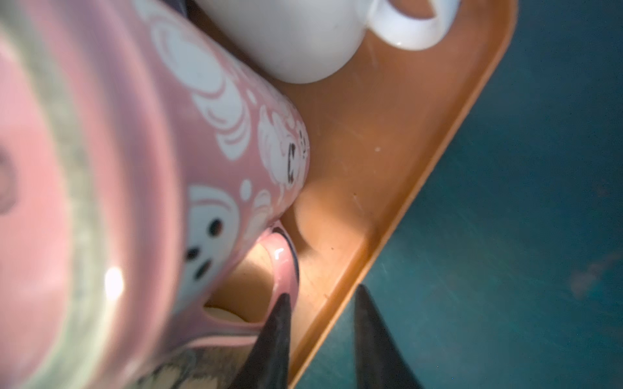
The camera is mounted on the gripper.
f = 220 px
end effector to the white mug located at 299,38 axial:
0.040 meters.
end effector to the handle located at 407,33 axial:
0.069 meters.
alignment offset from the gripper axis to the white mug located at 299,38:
Left by 0.006 meters, then up by 0.097 meters.
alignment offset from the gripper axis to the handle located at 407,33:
Right by 0.047 meters, then up by 0.101 meters.
